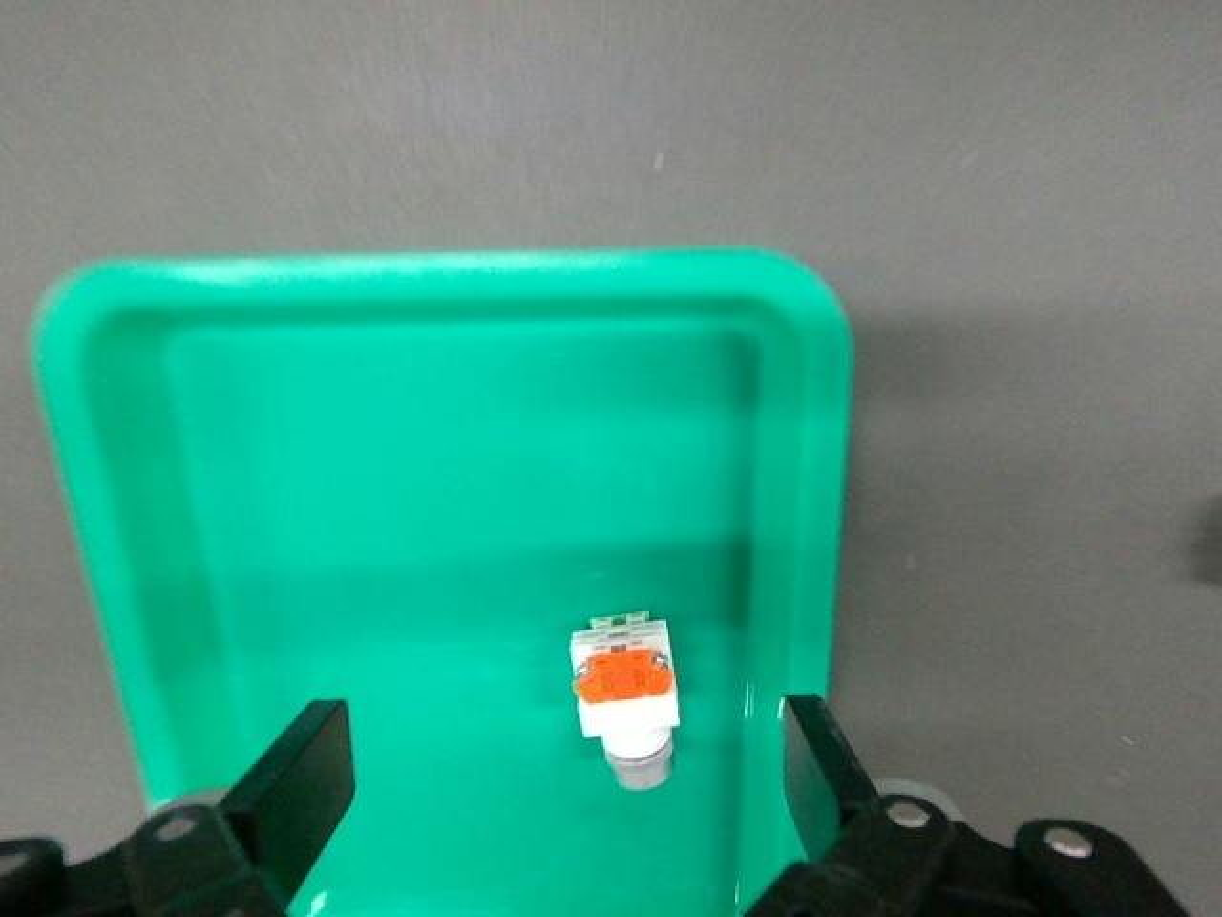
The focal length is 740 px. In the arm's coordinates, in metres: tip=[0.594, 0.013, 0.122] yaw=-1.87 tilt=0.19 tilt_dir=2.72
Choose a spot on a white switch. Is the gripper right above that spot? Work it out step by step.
White switch: at (627, 692)
Going straight down, the gripper lands at: (597, 540)
Gap right in the picture ≈ 0.011 m
Gap up in the picture ≈ -0.049 m
Picture right, in the arm's axes = (cos(yaw), sin(yaw)) = (cos(-1.87), sin(-1.87)) = (-0.295, -0.956)
Picture up, in the arm's axes = (-sin(yaw), cos(yaw)) = (0.956, -0.295)
Move = gap right × picture right + gap up × picture up = 0.011 × (-0.295, -0.956) + (-0.049) × (0.956, -0.295) = (-0.050, 0.004) m
New position = tip + move = (0.594, 0.013) + (-0.050, 0.004) = (0.544, 0.017) m
Length of the move = √((-0.050)² + 0.004²) = 0.050 m
Lined up (within 0.02 m)? 0.050 ≥ 0.02, so no
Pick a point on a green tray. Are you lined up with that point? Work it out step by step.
Green tray: at (107, 497)
Going straight down, the gripper lands at: (597, 540)
Gap right in the picture ≈ -0.166 m
Gap up in the picture ≈ 0.029 m
Picture right, in the arm's axes = (cos(yaw), sin(yaw)) = (cos(-1.87), sin(-1.87)) = (-0.295, -0.956)
Picture up, in the arm's axes = (-sin(yaw), cos(yaw)) = (0.956, -0.295)
Move = gap right × picture right + gap up × picture up = -0.166 × (-0.295, -0.956) + 0.029 × (0.956, -0.295) = (0.077, 0.150) m
New position = tip + move = (0.594, 0.013) + (0.077, 0.150) = (0.671, 0.163) m
Length of the move = √(0.077² + 0.150²) = 0.169 m
Lined up (within 0.02 m)? 0.169 ≥ 0.02, so no
